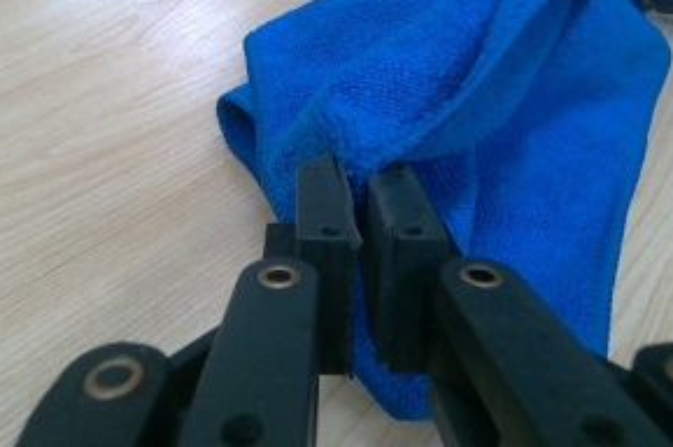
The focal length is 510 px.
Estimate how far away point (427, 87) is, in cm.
14.1
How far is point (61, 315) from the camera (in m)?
0.148
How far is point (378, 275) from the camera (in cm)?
8.4
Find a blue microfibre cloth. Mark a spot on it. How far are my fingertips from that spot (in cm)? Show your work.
Where the fingertips would meet: pixel (342, 201), depth ≈ 11.4 cm
Blue microfibre cloth: pixel (473, 68), depth ≈ 14.4 cm
Forward = object depth - fingertip depth = 14.4 - 11.4 = 3.0 cm
Right of the fingertips ≈ 4.0 cm
Down from the fingertips ≈ -3.6 cm
Distance = sqrt(forward^2 + right^2 + down^2) = sqrt(3.0^2 + 4.0^2 + (-3.6)^2) = 6.2 cm
